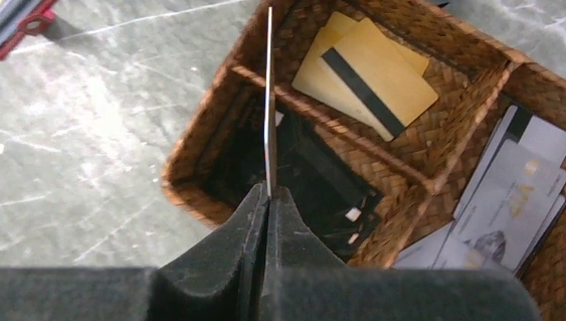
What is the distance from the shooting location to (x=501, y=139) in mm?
332

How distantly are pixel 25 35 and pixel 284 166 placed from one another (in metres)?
0.25

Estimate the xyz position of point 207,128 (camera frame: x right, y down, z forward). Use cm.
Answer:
(-5.4, -2.3, 31.1)

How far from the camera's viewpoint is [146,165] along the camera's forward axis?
1.179 feet

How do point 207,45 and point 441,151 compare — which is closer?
point 441,151

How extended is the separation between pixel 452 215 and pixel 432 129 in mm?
68

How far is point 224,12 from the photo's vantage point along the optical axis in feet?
1.16

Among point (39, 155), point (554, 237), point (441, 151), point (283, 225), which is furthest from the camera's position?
point (39, 155)

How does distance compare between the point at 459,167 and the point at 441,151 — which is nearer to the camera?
the point at 441,151

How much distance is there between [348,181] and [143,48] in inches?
7.87

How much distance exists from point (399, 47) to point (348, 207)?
131 mm

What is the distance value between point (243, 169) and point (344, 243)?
9.8 centimetres

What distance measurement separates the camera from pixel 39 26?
0.36 metres

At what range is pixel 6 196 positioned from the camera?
0.37 m

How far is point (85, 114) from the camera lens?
0.36m

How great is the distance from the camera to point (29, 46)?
366 millimetres

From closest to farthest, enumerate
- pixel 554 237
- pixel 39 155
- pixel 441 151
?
pixel 441 151 < pixel 554 237 < pixel 39 155

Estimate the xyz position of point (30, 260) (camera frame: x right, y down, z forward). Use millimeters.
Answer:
(-211, 83, 368)

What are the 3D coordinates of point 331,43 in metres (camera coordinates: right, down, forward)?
(0.038, -0.092, 0.340)

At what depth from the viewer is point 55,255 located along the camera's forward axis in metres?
0.37

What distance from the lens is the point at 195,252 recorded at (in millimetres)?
91

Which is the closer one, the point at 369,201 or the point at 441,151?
the point at 441,151

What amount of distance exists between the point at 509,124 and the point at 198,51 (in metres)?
0.25
